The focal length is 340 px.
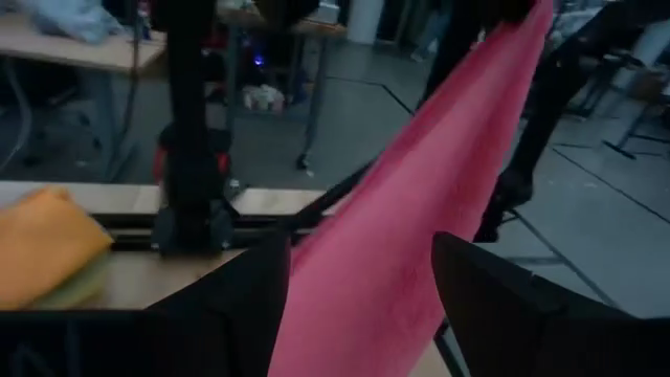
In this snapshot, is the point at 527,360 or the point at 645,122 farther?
the point at 645,122

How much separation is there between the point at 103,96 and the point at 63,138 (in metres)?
0.61

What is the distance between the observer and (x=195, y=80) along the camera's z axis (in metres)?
0.43

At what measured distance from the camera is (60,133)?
7.115 ft

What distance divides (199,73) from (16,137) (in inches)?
92.13

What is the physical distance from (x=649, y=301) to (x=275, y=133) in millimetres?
2786

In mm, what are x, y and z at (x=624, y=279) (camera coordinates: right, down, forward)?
(1839, 559, 2150)

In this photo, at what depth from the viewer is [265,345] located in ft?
0.26

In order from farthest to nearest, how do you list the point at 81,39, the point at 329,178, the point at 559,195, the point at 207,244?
the point at 559,195, the point at 329,178, the point at 81,39, the point at 207,244

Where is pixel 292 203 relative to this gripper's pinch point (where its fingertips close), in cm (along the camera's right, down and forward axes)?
(-10.5, 0.6, 60.6)

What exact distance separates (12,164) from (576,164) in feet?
15.63

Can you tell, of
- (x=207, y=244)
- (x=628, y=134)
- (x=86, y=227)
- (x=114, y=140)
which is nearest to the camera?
(x=86, y=227)

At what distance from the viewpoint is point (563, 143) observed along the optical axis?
406.4 centimetres

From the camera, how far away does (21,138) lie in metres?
2.00

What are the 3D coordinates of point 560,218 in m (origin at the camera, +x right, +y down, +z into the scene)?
(1.755, 0.208, 2.648)

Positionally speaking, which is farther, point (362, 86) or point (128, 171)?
point (362, 86)

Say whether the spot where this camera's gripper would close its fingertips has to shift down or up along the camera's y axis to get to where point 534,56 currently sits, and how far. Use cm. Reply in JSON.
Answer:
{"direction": "up", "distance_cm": 8.7}

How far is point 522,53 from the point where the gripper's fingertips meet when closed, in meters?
0.13

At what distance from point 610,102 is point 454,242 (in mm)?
6457

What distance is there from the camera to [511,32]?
0.17 meters

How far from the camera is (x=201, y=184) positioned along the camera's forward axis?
493 mm

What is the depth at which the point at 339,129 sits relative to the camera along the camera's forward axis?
3.22 metres

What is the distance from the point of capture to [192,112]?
44.6cm

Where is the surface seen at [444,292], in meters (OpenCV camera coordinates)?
(0.031, 0.029, 0.098)

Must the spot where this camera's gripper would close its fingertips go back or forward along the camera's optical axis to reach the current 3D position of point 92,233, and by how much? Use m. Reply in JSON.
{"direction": "forward", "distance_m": 0.283}

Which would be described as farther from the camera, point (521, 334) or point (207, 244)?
point (207, 244)

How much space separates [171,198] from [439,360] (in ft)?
1.52
